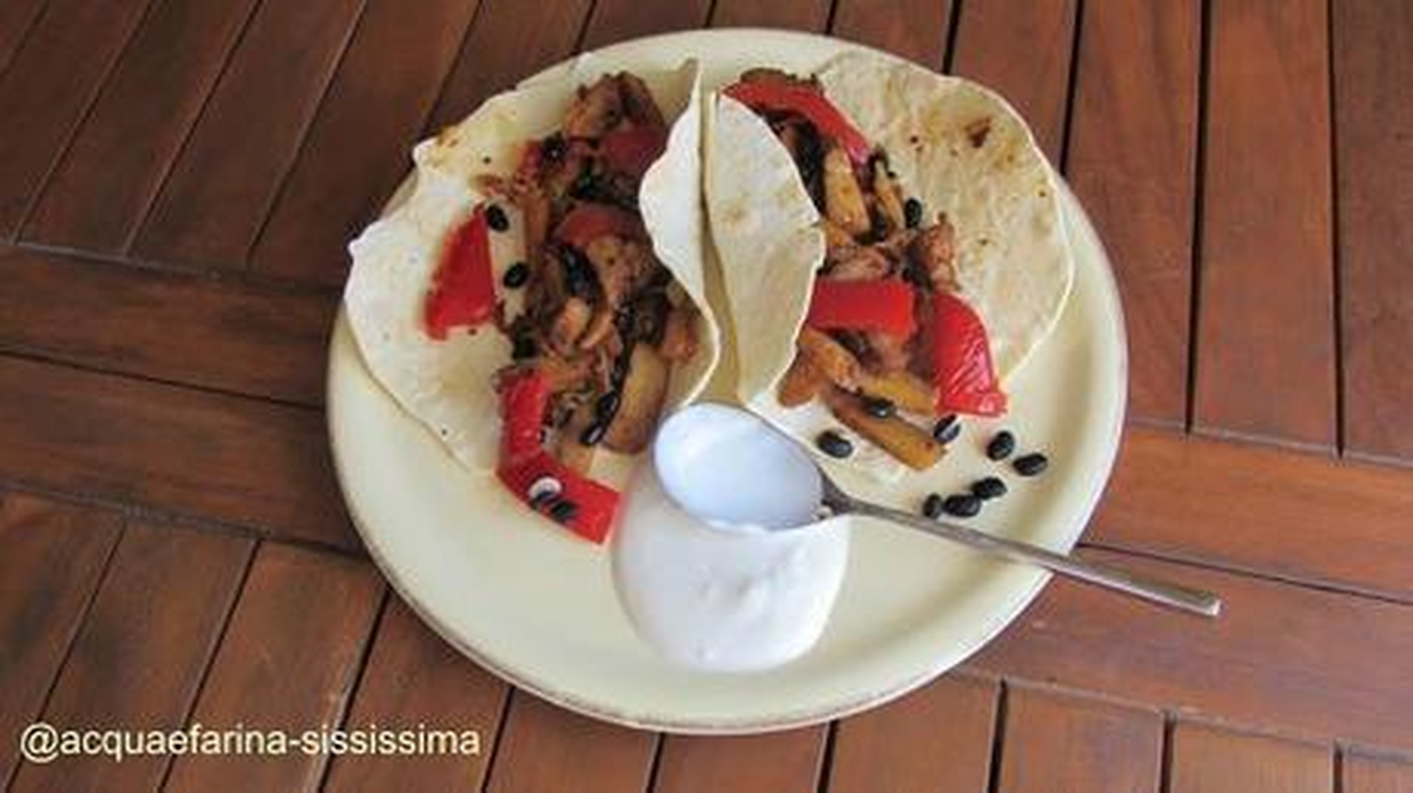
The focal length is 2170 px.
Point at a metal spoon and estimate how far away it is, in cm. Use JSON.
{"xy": [797, 490], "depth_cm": 76.9}
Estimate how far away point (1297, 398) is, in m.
0.829
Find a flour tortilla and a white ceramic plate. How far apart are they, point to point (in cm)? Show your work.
Flour tortilla: pixel (926, 170), depth ≈ 84.5 cm
White ceramic plate: pixel (889, 573), depth ≈ 76.9 cm
Offset across the image ≈ 15.2 cm
Depth offset = 84.5 - 76.9 = 7.6 cm
Distance = √(offset across the image² + depth offset²) = √(15.2² + 7.6²) = 17.0 cm
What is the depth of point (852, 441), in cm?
79.3
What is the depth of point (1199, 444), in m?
0.820
